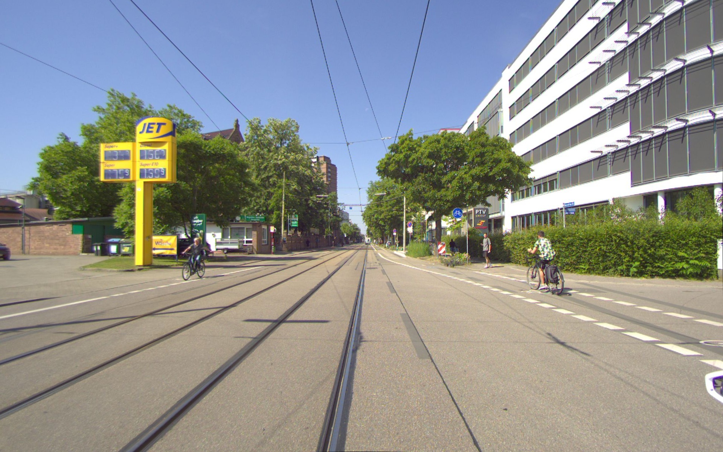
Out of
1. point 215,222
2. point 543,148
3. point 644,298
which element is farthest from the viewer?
point 215,222

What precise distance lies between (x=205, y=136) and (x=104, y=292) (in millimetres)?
20444

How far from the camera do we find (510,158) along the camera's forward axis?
22148mm

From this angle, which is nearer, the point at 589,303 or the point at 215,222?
the point at 589,303

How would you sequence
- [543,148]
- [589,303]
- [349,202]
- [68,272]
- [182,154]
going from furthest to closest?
[349,202] > [543,148] > [182,154] > [68,272] > [589,303]

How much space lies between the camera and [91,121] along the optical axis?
42.1 m

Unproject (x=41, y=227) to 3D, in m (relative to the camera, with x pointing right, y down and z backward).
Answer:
(-32.02, -0.09, -36.80)

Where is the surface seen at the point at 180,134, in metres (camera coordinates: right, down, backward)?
(-13.13, -6.47, -26.49)

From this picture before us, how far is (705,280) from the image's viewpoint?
10.7 meters

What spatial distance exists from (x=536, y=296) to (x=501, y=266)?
8310 millimetres

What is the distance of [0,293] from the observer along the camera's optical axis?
10117mm

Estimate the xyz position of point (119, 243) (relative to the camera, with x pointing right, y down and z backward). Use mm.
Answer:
(-19539, 1126, -29645)

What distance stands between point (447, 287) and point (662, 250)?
9192 mm

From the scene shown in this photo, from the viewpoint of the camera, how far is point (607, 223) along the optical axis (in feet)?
47.6

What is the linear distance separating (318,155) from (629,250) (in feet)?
229

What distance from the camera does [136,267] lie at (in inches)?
713

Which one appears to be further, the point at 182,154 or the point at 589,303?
the point at 182,154

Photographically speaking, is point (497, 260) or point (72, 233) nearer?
point (497, 260)

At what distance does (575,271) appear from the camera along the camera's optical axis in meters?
14.0

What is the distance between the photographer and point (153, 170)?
20.3m

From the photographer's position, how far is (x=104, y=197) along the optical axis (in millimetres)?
42405

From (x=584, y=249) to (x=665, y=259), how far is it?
2.65 m

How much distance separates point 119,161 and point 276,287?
51.4 feet
